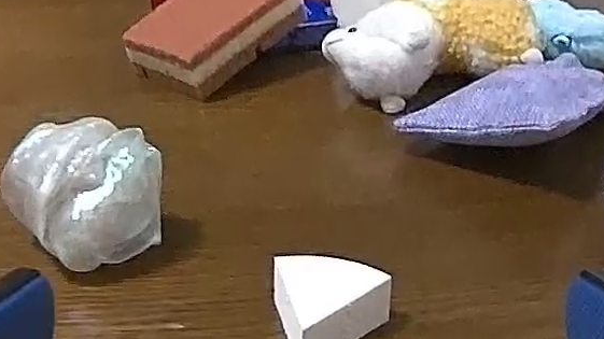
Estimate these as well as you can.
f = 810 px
How much is the width of the pearly soft ball, in centimetres? Tell me briefly. Answer: The pearly soft ball: about 6.7 cm.
What distance separates the pearly soft ball at (86, 189) from the white wedge sponge at (328, 308), in centimetres? Tell me briefly. Answer: Looks like 10.8 cm.
How far away does the pearly soft ball sit from the point where this was shot, in centimetres? Tell me briefly. Answer: About 30.5 cm from the camera.
